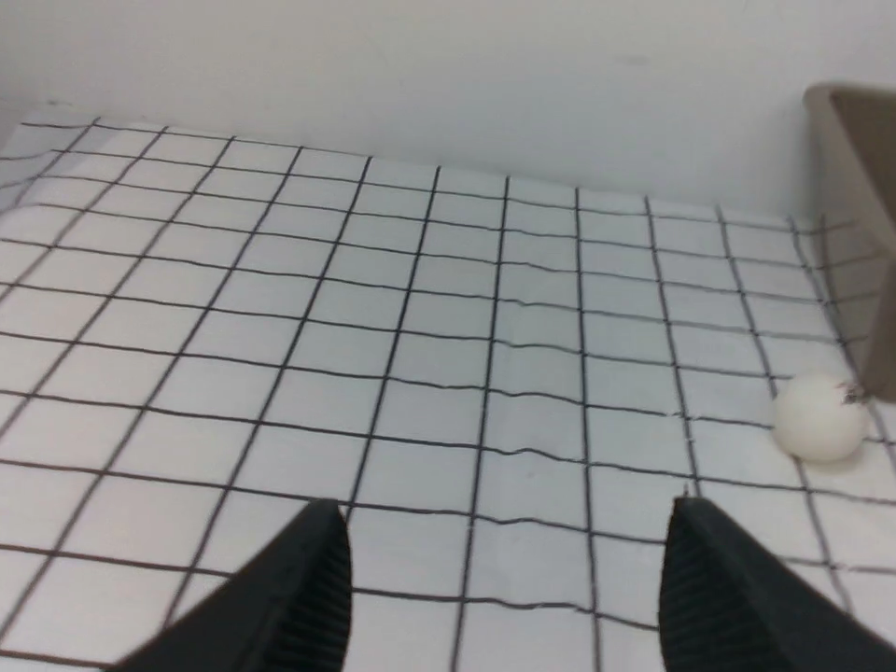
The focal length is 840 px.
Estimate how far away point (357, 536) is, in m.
0.317
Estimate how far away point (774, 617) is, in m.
0.085
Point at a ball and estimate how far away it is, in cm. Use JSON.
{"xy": [820, 413], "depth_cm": 36.4}
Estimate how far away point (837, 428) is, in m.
0.363
